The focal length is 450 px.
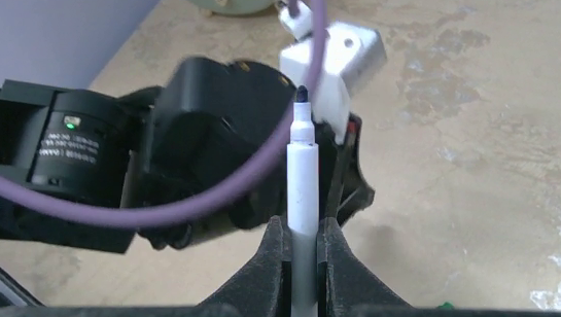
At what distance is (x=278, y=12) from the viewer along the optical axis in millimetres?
695

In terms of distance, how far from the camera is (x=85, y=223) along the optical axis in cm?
22.4

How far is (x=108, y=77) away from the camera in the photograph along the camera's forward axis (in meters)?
0.782

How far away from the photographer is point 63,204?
203 millimetres

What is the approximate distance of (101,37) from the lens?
2.725ft

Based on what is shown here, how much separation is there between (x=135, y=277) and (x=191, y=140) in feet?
1.253

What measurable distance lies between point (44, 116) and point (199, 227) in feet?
0.315

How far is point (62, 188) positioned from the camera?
0.212 m

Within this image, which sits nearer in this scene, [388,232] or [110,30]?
[388,232]

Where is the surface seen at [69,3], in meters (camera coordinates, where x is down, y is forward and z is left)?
(-0.257, 0.773, 0.350)

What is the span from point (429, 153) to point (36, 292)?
52.1cm

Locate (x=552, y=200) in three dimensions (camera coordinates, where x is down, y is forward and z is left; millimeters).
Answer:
(38, 387, -248)

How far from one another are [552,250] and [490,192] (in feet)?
0.247

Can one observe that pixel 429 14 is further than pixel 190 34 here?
No

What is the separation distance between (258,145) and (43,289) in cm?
51.2

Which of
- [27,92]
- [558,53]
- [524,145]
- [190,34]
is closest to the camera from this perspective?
[27,92]

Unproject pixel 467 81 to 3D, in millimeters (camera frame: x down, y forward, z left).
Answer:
(-86, 492, -212)

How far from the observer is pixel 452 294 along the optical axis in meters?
0.379

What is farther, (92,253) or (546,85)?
(92,253)

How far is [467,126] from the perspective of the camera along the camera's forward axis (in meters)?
0.462

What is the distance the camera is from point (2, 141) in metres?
0.227

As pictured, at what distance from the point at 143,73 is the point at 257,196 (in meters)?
0.577

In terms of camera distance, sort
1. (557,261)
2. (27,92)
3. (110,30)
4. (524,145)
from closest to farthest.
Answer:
(27,92), (557,261), (524,145), (110,30)
